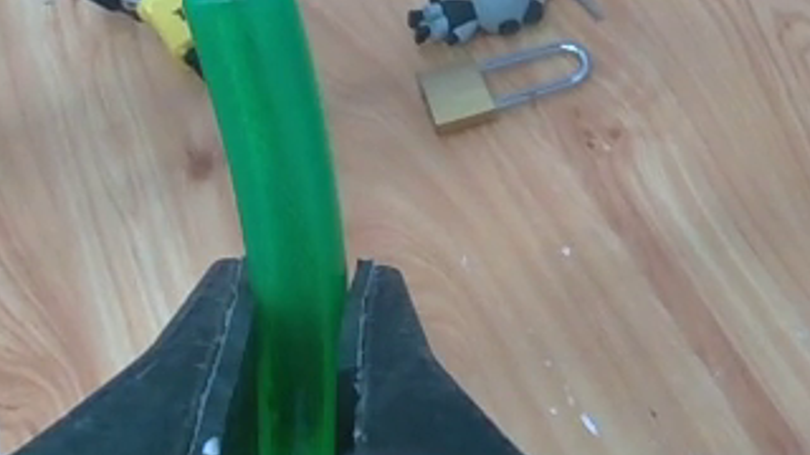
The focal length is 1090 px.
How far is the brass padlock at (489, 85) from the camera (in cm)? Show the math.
Physical size ≈ 7.6 cm
Edges: (429, 105), (588, 53)
Size in pixels = √((588 - 429)² + (105 - 53)²) = 167 px
Distance = focal length × physical size / size in pixels = 1090 × 7.6 / 167 = 49.6 cm
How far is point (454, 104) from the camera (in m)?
0.46
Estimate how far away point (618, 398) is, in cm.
39.1
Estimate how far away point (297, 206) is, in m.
0.11
